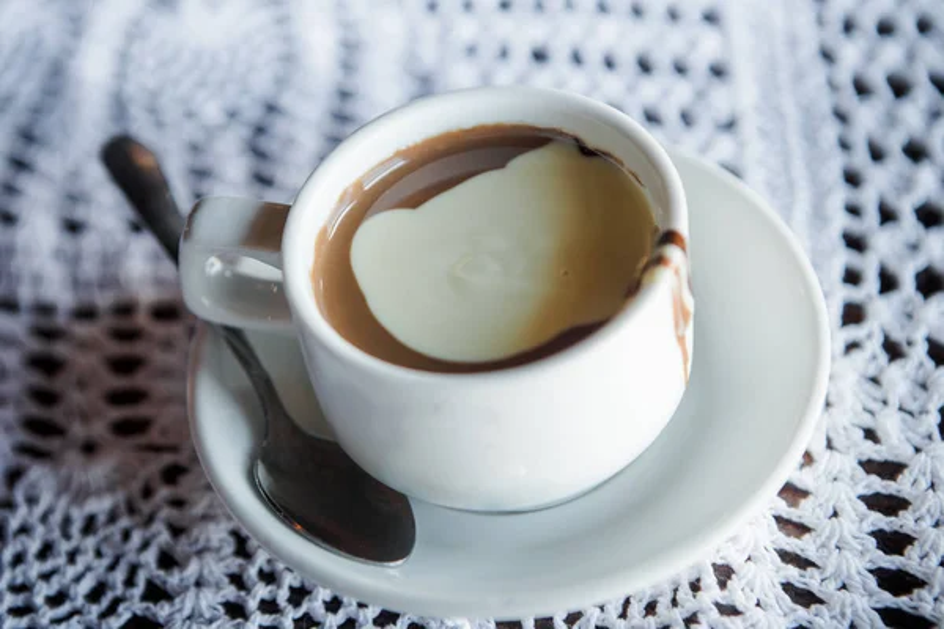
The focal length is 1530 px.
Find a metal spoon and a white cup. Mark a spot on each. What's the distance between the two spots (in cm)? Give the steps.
Metal spoon: at (283, 445), depth ≈ 34.2 cm
White cup: at (479, 409), depth ≈ 29.4 cm
Difference in the image plane ≈ 4.5 cm
Depth difference = 34.2 − 29.4 = 4.8 cm
Distance = √(difference in the image plane² + depth difference²) = √(4.5² + 4.8²) = 6.6 cm
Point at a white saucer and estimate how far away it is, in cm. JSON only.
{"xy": [623, 511], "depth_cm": 32.3}
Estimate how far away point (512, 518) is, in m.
0.33
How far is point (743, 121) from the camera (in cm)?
42.0
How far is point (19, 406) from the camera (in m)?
0.40
